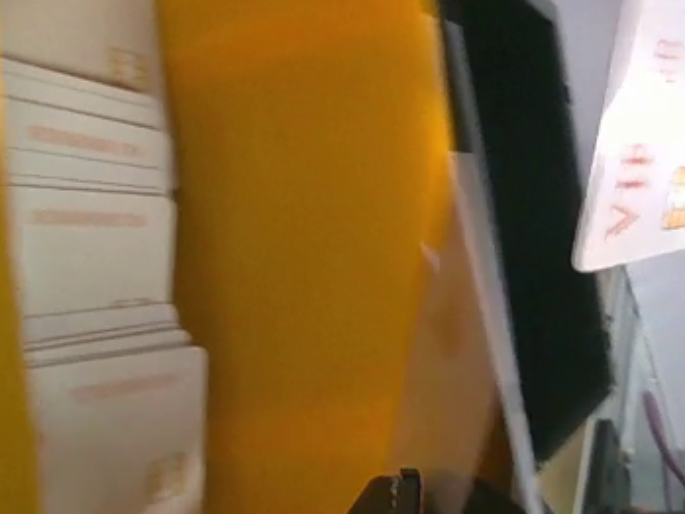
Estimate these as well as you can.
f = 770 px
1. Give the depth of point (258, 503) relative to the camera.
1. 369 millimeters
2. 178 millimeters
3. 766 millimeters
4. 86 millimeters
2. 178 millimeters
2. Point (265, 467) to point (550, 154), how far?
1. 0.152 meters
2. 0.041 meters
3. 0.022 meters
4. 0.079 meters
1. 0.152 meters
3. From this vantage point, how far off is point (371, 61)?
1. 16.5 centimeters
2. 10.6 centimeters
1. 16.5 centimeters
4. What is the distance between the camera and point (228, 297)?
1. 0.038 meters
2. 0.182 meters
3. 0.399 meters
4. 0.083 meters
2. 0.182 meters
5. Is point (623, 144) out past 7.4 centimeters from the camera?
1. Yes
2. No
1. Yes
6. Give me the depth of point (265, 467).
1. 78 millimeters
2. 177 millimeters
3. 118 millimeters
2. 177 millimeters
